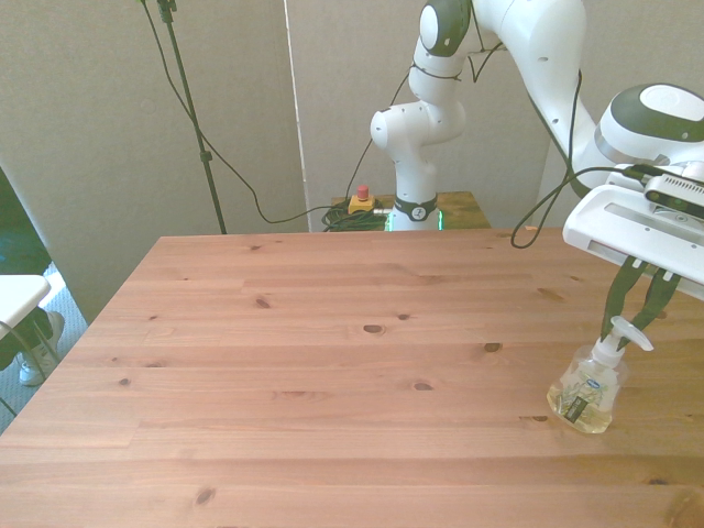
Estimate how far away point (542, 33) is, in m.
0.61
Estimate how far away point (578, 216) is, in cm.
50.0
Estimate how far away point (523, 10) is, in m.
0.62
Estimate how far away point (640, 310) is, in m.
0.43
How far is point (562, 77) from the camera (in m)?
0.65
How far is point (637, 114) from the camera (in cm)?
49.8
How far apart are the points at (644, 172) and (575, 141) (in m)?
0.17
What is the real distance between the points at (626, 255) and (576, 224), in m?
0.06
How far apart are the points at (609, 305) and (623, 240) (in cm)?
7.9
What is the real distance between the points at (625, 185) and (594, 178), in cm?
9.3
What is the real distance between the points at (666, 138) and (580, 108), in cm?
19.3
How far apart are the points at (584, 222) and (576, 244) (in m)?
0.03
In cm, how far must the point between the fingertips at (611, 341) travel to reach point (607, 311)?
3.0
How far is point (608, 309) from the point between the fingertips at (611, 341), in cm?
3.2
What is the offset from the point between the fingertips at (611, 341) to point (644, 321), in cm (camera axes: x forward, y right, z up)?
-0.8, 2.8, 2.1
